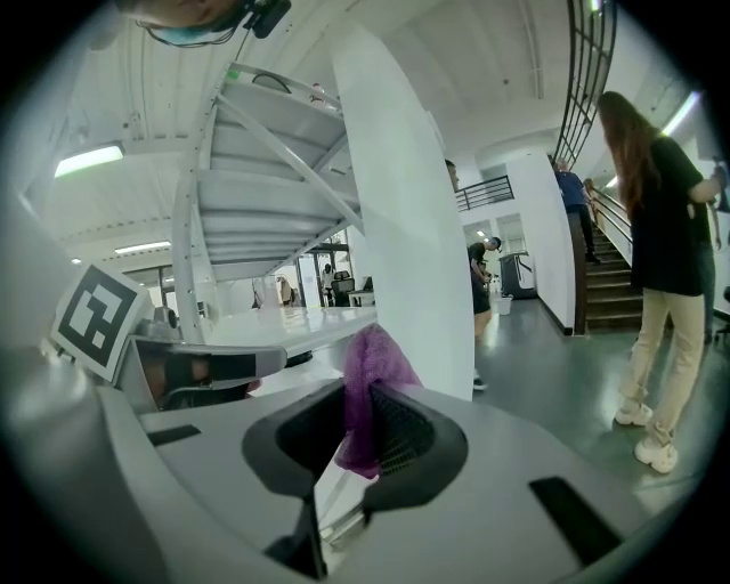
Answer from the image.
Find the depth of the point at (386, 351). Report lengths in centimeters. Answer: 10.7 cm.
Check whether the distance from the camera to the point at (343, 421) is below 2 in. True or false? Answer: False.
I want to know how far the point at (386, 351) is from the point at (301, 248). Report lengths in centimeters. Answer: 105.4 cm.
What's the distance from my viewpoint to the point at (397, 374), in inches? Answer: 4.1 in.
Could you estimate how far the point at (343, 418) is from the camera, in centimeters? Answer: 9.3 cm.
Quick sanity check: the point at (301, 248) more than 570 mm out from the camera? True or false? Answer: True.
